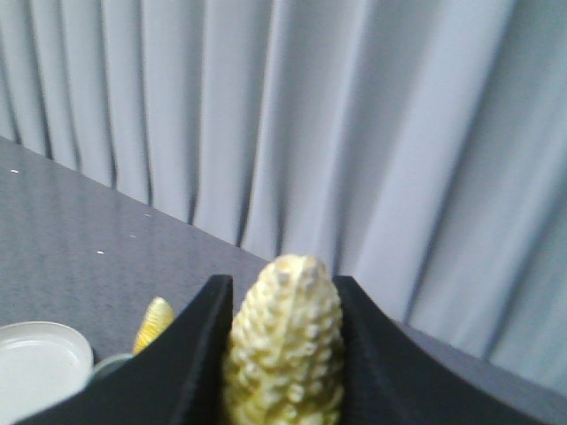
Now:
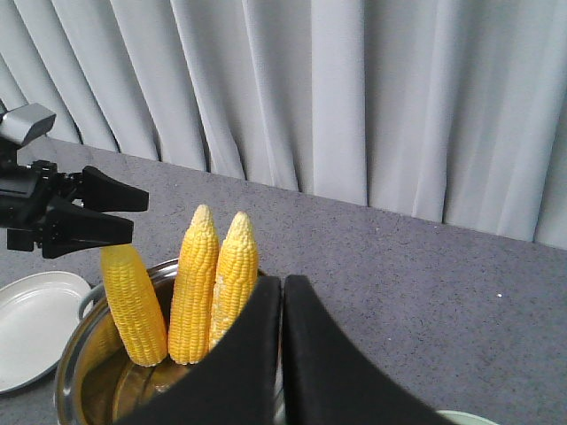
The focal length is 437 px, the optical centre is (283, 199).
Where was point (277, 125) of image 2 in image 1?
[330, 219]
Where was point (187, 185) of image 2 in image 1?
[213, 257]
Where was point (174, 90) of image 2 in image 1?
[228, 160]
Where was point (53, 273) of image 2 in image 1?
[53, 324]
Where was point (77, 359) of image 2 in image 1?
out of view
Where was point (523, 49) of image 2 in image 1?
out of view
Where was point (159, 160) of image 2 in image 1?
[187, 224]
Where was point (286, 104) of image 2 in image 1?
[345, 200]
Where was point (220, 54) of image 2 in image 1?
[289, 138]
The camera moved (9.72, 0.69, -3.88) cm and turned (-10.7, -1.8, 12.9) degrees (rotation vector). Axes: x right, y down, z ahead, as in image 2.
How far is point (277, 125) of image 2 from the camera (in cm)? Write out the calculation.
Match in image 1: (330, 219)
Lens distortion: small
Without the rotation = (330, 219) rotated by (10.7, 1.8, -12.9) degrees = (339, 125)
Disparity in x = 339 − 277 = 62 px
Pixels from centre = 339 − 283 = 56 px
Depth = (focal length × move right − pixels from centre × move ahead) ÷ disparity = (437 × 9.72 − 56 × (-3.88)) ÷ 62 = (4247.64 − (-217.28)) ÷ 62 = 4464.92 ÷ 62 = 72.0 cm
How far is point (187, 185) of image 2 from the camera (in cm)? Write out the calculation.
Match in image 1: (213, 257)
Lens distortion: small
Without the rotation = (213, 257) rotated by (10.7, 1.8, -12.9) degrees = (233, 188)
Disparity in x = 233 − 187 = 46 px
Pixels from centre = 233 − 283 = -50 px
Depth = (focal length × move right − pixels from centre × move ahead) ÷ disparity = (437 × 9.72 − (-50) × (-3.88)) ÷ 46 = (4247.64 − 194) ÷ 46 = 4053.64 ÷ 46 = 88.1 cm
